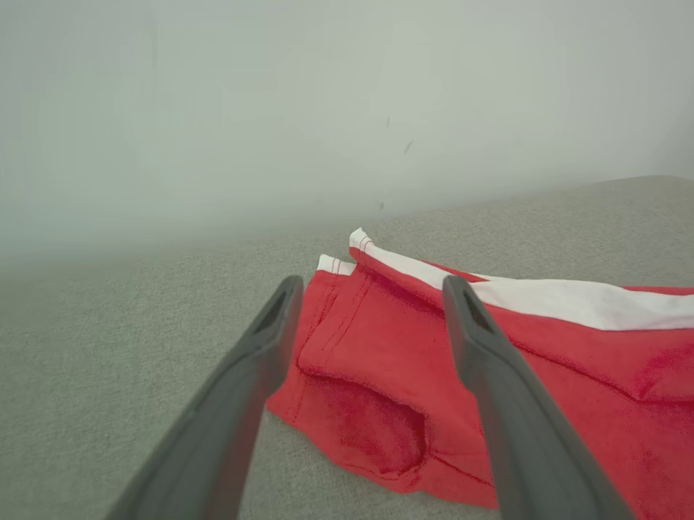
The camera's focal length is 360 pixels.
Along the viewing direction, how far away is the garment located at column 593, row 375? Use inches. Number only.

7.8

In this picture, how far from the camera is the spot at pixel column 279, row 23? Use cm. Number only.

31.8

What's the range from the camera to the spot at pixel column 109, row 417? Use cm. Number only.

18.8

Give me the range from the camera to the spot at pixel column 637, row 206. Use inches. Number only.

14.1

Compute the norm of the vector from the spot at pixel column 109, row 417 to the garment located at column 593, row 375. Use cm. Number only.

26.7

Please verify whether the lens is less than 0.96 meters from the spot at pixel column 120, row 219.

Yes

